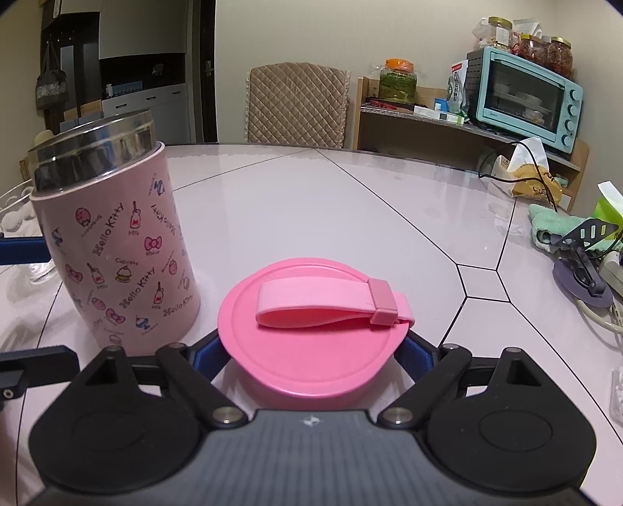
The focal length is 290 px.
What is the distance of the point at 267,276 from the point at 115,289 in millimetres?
85

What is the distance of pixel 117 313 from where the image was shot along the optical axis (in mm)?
126

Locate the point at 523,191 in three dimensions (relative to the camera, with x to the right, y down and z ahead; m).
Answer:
(0.352, -0.119, 0.383)

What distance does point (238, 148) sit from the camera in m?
0.522

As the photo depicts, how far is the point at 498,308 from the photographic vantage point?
194mm

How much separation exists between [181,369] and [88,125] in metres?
0.134

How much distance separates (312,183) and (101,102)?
2187 millimetres

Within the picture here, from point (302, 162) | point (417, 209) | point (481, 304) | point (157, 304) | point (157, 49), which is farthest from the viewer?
point (157, 49)

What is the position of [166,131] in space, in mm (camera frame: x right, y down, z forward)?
(-1378, -1225, 2257)

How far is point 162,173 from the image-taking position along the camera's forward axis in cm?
12.6

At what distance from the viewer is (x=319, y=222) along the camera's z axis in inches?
11.42

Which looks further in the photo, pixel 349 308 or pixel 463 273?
pixel 463 273

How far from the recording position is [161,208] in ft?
0.423

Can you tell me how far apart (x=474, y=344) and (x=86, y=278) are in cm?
23.1

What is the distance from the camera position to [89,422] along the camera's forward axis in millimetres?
40

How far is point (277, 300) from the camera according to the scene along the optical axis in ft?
0.431

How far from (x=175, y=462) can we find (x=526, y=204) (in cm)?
53.4

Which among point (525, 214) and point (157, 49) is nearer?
point (525, 214)

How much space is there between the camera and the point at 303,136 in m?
1.097

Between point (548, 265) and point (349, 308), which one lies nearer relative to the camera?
point (349, 308)

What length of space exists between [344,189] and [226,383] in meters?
0.287

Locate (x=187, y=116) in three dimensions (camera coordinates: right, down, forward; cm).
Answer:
(-128.6, -148.0, 248.0)

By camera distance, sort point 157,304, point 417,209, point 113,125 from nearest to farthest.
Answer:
point 113,125
point 157,304
point 417,209
